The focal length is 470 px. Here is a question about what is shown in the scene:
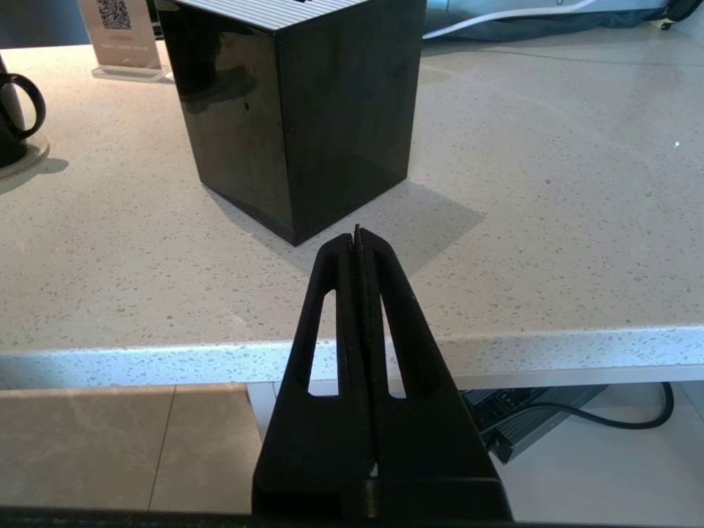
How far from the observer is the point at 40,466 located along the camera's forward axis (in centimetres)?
106.1

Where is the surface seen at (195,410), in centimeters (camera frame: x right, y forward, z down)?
(-39.5, 117.3, 36.9)

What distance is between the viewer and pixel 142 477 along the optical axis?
105.6 centimetres

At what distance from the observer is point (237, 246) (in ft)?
1.12

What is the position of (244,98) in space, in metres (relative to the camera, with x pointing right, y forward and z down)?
(-0.065, 0.283, -0.100)

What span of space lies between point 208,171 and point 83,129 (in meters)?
0.20

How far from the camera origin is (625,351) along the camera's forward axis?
0.30 m

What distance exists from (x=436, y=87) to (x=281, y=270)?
31.7cm

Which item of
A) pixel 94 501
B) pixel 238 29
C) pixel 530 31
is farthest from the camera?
pixel 94 501

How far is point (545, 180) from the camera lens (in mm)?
400

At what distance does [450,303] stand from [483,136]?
218mm

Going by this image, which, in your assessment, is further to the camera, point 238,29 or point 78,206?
point 78,206

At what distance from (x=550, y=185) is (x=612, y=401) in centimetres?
96.4

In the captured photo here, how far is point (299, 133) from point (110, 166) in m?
0.24

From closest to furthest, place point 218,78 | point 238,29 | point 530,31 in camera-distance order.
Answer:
point 238,29 → point 218,78 → point 530,31

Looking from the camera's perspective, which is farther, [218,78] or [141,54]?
[141,54]

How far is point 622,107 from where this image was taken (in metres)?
0.49

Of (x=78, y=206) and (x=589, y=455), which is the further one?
(x=589, y=455)

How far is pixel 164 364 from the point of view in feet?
0.92

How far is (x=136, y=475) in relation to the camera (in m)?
1.06

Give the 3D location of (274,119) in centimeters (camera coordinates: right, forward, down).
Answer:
(-4.5, 27.2, -8.3)

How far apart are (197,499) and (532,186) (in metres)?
0.99

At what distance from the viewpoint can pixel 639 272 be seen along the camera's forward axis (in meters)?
0.32
